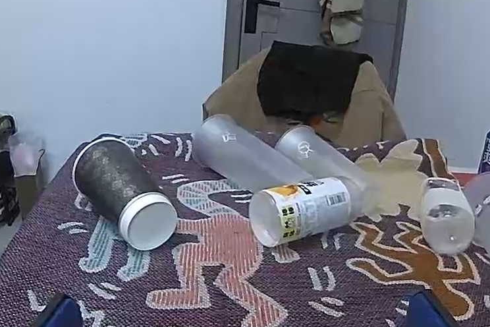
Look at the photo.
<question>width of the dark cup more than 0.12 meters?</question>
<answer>no</answer>
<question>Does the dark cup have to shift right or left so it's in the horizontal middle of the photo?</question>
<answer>right</answer>
